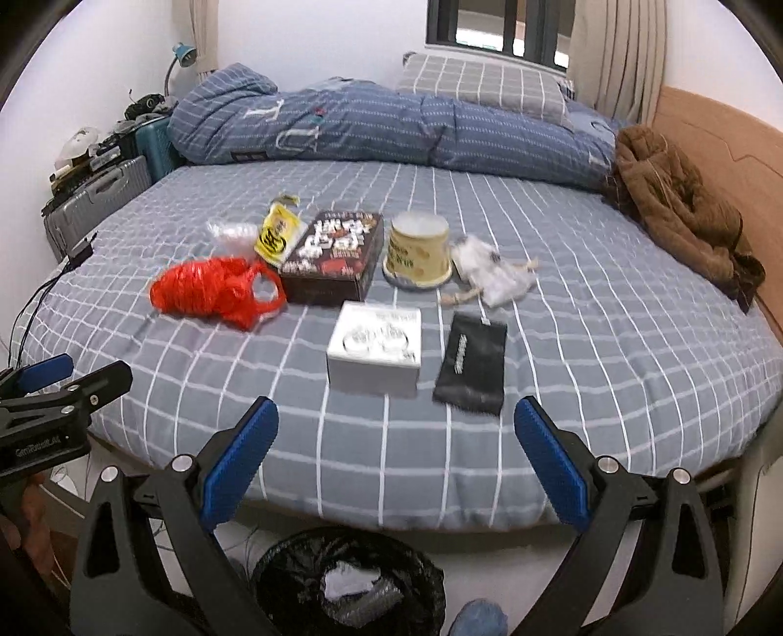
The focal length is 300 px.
What's the actual width across the white box?
Answer: My estimate is 0.071 metres.
For the log: distance between the red plastic bag located at [215, 288] and the bed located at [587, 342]?
Answer: Roughly 0.418 metres.
Tell me the distance between the white box located at [374, 350] and the duvet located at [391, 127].
Answer: It's about 0.743 metres.
If you stretched a string from the black pouch located at [472, 364] straight to the yellow packet located at [276, 237], how long would it be?
Answer: Estimated: 0.293 metres.
